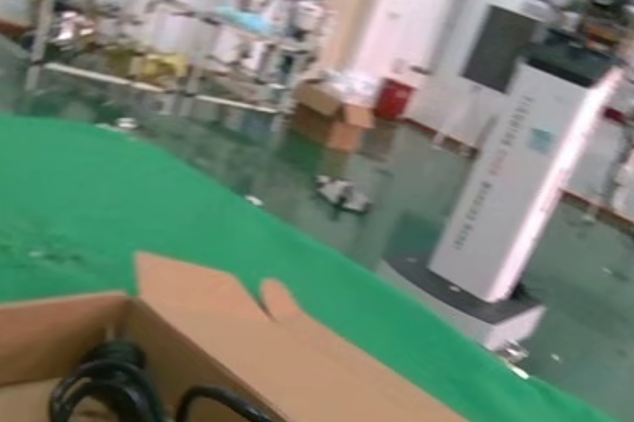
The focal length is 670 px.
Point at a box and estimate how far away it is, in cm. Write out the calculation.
Location: (337, 123)
Endpoints: (298, 105), (363, 135)
Apparent size = √((363 - 298)² + (135 - 105)²) = 72 px
Real size ≈ 60.7 cm
Distance = focal length × real size / apparent size = 670 × 60.7 / 72 = 564.8 cm
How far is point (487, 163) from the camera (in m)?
2.44
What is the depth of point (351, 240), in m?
3.60
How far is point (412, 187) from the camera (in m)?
5.18
